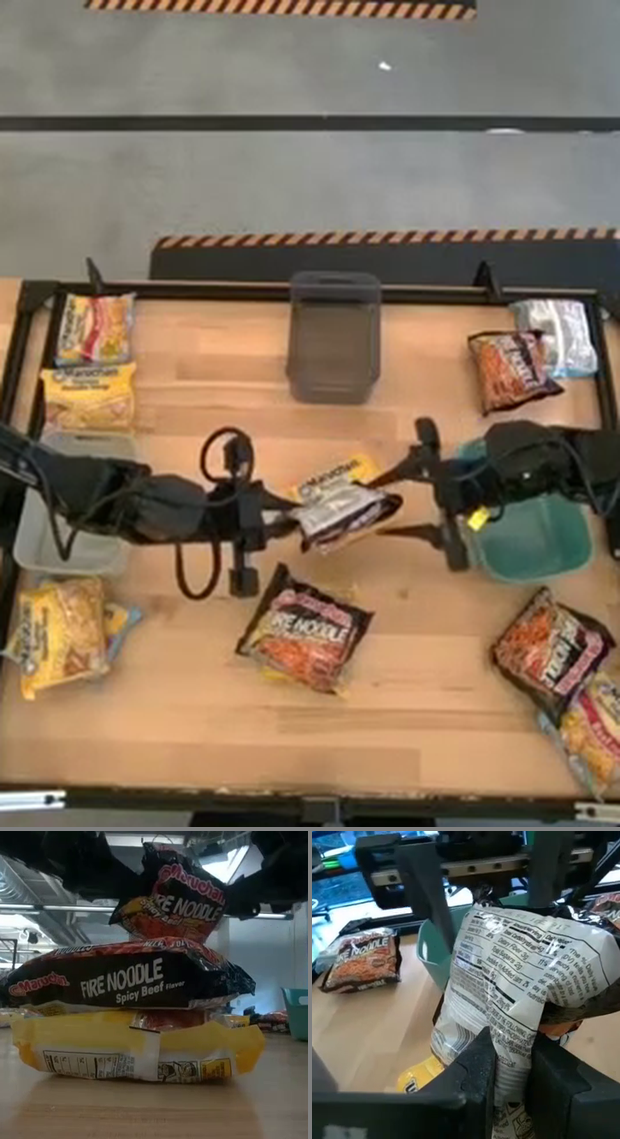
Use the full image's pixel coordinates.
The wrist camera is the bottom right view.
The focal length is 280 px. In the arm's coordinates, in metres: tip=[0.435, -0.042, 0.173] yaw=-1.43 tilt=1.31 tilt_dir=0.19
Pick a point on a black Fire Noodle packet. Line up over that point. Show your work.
Black Fire Noodle packet: at (530, 967)
Going straight down, the gripper lands at: (506, 1036)
Offset right in the image ~ 0.013 m
Offset up in the image ~ 0.014 m
Image right, in the arm's axes = (cos(yaw), sin(yaw)) = (cos(-1.43), sin(-1.43)) = (0.140, -0.990)
Image up, in the arm's axes = (-sin(yaw), cos(yaw)) = (0.990, 0.140)
Move = offset right * image right + offset up * image up = 0.013 * (0.140, -0.990) + 0.014 * (0.990, 0.140) = (0.016, -0.011) m
New position = tip + move = (0.435, -0.042) + (0.016, -0.011) = (0.451, -0.053) m
Distance to move = sqrt(0.016**2 + (-0.011)**2) = 0.019 m
Lined up before moving (within 0.02 m)? 0.019 < 0.02, so yes
